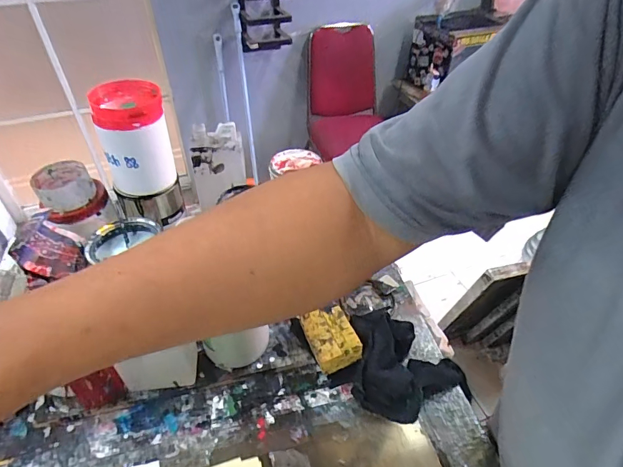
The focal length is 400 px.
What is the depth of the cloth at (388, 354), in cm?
61.0
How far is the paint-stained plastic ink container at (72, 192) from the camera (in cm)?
64.8
